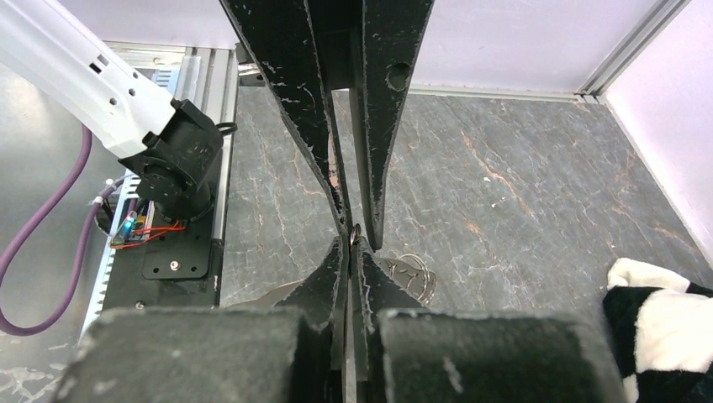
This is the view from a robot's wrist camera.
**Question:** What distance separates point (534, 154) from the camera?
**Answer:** 0.608 m

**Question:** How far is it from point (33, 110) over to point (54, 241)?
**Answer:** 0.217 m

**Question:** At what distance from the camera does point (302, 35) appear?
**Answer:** 0.100 m

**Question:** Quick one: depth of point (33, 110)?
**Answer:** 0.494 m

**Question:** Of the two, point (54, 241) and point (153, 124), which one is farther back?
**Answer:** point (54, 241)

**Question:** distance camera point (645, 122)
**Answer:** 0.670 m

